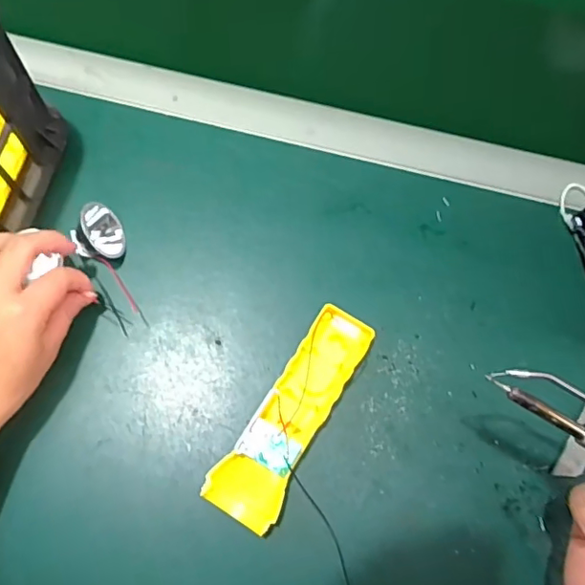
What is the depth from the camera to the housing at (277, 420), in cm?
39.2
